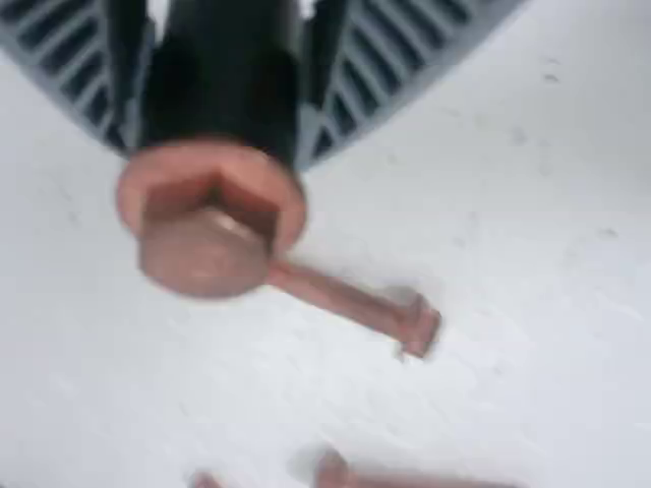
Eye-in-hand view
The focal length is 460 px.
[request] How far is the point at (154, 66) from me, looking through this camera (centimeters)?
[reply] 11.2 centimeters.
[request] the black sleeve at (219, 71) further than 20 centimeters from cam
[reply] No.
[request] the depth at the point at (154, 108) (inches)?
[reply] 4.2 inches.
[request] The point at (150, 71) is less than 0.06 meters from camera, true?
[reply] No.
